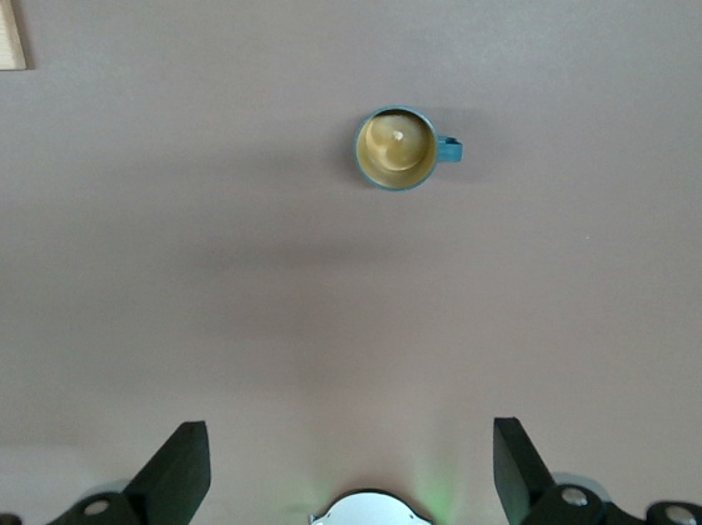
Distance from the claw tips to the handle is estimated at 35.7 cm.
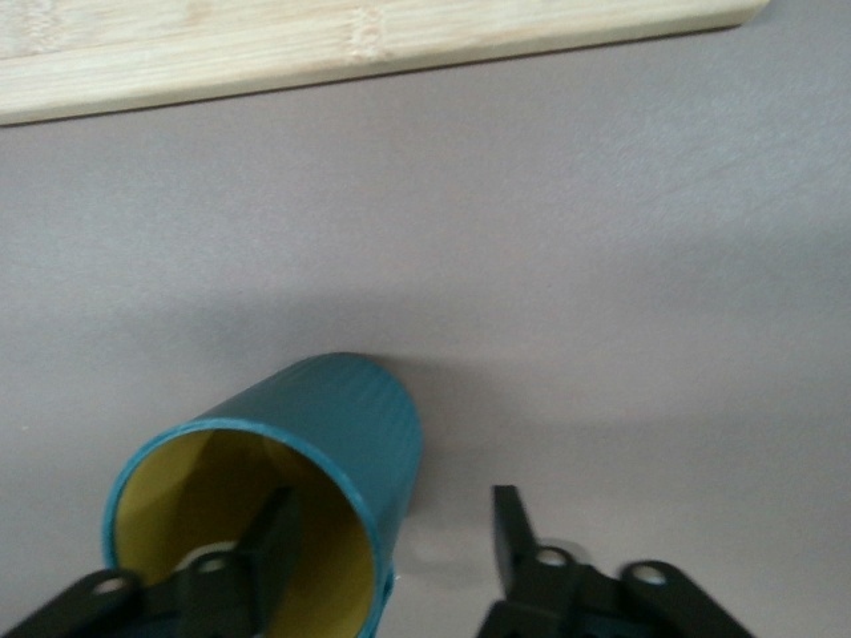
Distance from the claw tips to the wooden cutting board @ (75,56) is estimated at 21.1 cm.
